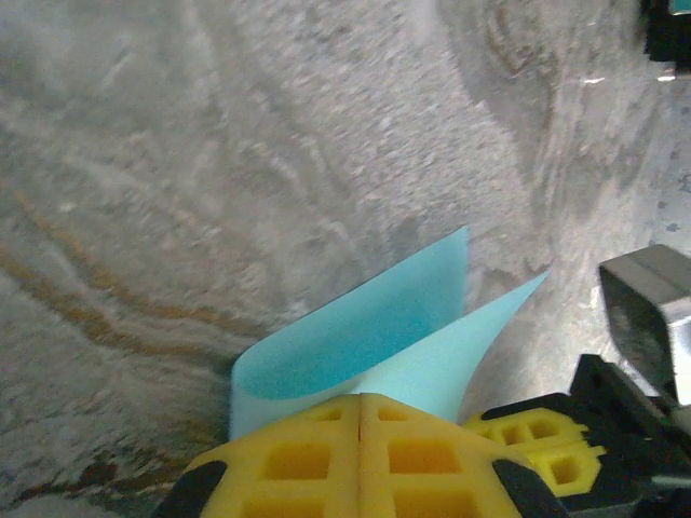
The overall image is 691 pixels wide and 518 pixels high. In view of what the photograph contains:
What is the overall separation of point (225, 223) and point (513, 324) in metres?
0.169

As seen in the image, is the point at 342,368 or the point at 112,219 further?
the point at 342,368

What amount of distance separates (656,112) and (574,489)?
337 millimetres

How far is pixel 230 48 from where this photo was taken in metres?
0.069

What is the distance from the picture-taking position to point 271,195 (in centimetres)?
8.2

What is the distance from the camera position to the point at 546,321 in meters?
0.248

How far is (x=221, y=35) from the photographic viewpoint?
6.7 centimetres

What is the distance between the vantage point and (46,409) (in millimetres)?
61

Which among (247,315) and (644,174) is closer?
(247,315)

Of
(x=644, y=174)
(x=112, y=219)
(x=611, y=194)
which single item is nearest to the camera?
(x=112, y=219)

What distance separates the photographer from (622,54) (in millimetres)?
234

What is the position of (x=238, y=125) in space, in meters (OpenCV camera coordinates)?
(-0.019, -0.023, 0.073)

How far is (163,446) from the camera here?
0.253 ft

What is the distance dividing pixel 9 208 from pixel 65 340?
2.0 centimetres

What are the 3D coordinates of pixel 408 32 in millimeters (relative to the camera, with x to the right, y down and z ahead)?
(14, -53, 99)

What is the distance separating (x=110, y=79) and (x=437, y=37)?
8.2 centimetres

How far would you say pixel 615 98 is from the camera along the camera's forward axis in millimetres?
245
